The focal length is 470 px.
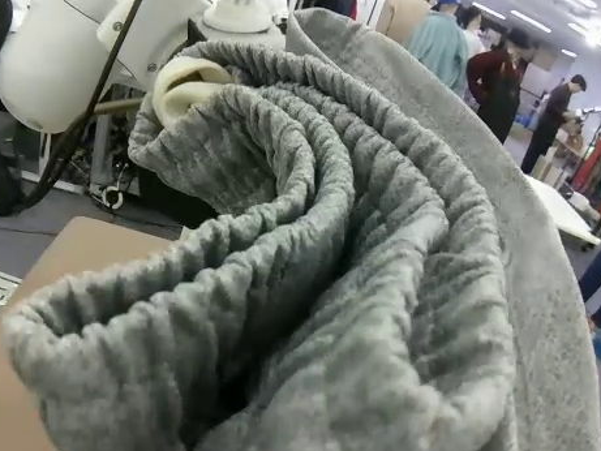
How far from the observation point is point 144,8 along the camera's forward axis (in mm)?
249

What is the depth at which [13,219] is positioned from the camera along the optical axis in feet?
6.755

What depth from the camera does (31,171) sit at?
2353mm

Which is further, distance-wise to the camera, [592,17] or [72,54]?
[592,17]

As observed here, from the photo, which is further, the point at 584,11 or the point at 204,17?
the point at 584,11

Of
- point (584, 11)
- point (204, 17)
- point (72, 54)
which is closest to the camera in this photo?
point (204, 17)

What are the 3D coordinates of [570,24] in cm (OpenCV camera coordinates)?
(367.5, -277.2, 529.1)

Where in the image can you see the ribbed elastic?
[307, 293]

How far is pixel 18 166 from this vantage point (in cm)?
233.6

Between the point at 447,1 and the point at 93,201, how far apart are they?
3136 millimetres

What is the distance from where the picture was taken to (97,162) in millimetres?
2322

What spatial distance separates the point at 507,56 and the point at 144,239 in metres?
3.563

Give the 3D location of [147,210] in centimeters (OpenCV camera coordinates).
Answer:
(-82.6, -8.5, 246.8)

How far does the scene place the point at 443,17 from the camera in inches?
134.41

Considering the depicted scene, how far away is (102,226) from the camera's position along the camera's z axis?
0.838 metres

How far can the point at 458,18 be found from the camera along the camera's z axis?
376.5cm

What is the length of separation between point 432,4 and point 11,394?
422.8 cm

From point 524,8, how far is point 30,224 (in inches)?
241.79
